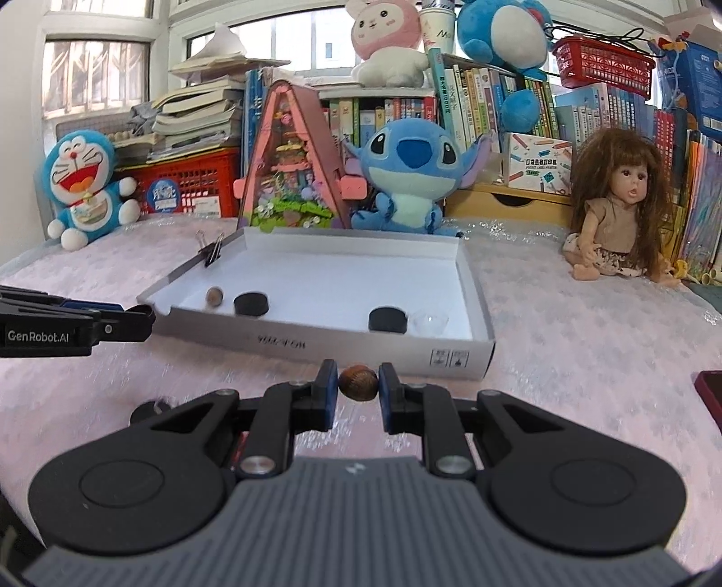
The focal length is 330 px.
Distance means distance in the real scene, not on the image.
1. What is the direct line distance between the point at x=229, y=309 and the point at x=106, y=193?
51.3 centimeters
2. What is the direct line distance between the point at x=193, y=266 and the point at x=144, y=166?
42.6 centimeters
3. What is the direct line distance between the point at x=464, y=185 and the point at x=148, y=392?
49.4 centimeters
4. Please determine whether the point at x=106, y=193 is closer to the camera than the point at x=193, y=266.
no
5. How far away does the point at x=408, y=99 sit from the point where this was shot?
52.1 centimeters
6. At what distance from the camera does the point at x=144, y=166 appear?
58.4 centimeters
